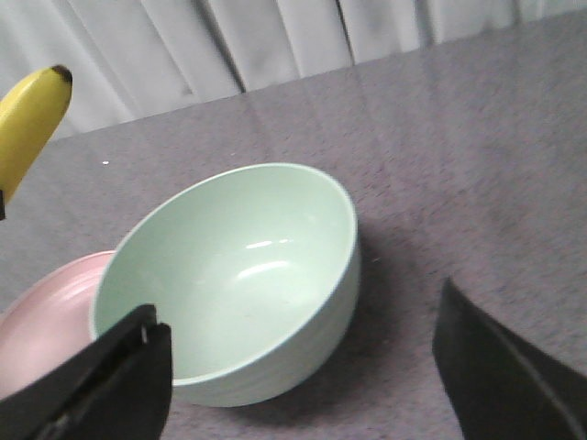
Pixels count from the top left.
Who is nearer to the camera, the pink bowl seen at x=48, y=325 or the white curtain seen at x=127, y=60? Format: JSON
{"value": "pink bowl"}
